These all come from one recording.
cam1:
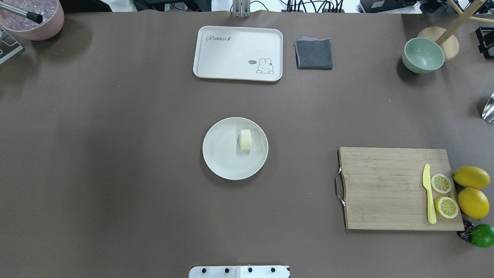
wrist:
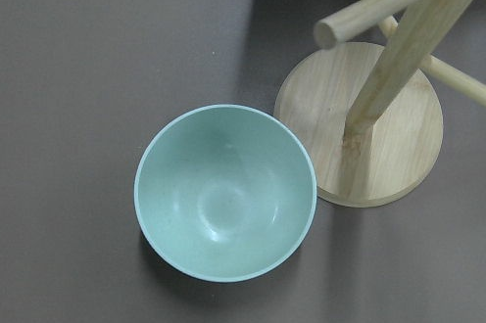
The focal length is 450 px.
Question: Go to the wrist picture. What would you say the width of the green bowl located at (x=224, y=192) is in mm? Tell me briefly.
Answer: Approximately 134 mm.

